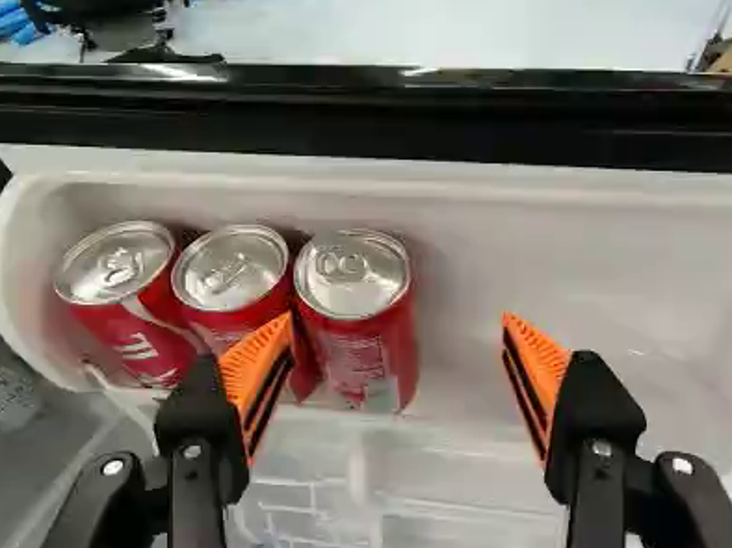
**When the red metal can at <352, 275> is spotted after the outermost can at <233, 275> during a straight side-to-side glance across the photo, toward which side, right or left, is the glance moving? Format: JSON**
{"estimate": "right"}

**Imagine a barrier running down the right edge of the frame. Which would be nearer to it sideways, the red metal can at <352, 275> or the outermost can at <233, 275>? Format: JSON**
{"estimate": "the red metal can"}

